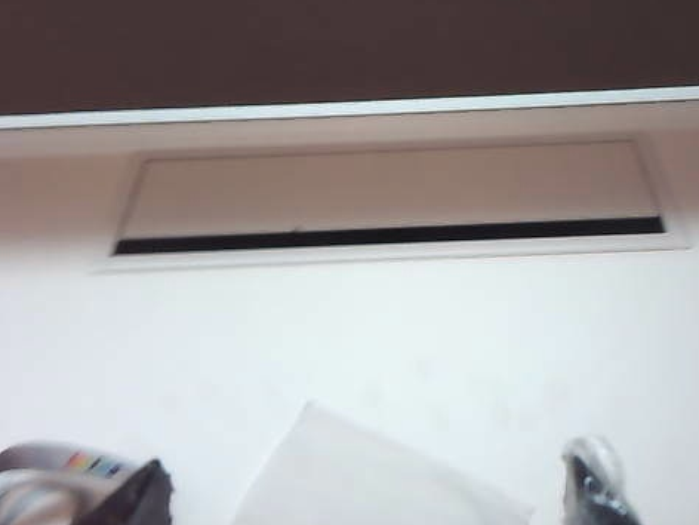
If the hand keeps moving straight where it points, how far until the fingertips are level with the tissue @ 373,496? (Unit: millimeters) Approx. 152 millimeters
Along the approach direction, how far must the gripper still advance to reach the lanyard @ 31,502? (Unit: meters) Approx. 0.138 meters
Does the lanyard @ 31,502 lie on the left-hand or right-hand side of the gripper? Left
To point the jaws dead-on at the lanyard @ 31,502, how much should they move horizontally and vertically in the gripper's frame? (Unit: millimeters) 190 millimeters to the left, 214 millimeters down
